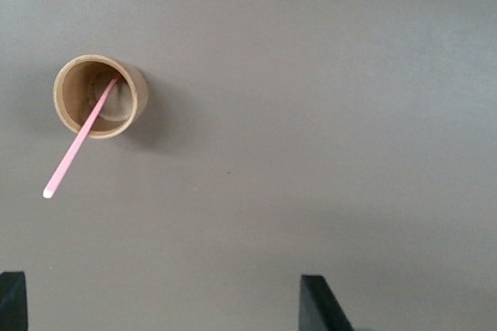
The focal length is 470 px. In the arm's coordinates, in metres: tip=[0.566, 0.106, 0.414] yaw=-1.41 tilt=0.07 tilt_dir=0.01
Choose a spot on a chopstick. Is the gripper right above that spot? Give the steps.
Chopstick: at (78, 142)
Spot straight below the gripper: (183, 148)
Gap right in the image ≈ -0.094 m
Gap up in the image ≈ 0.024 m
Image right, in the arm's axes = (cos(yaw), sin(yaw)) = (cos(-1.41), sin(-1.41)) = (0.160, -0.987)
Image up, in the arm's axes = (-sin(yaw), cos(yaw)) = (0.987, 0.160)
Move = gap right · image right + gap up · image up = -0.094 · (0.160, -0.987) + 0.024 · (0.987, 0.160) = (0.009, 0.097) m
Target = tip + move = (0.566, 0.106) + (0.009, 0.097) = (0.575, 0.203) m
Distance to move = √(0.009² + 0.097²) = 0.097 m
Lined up (within 0.02 m)? 0.097 ≥ 0.02, so no
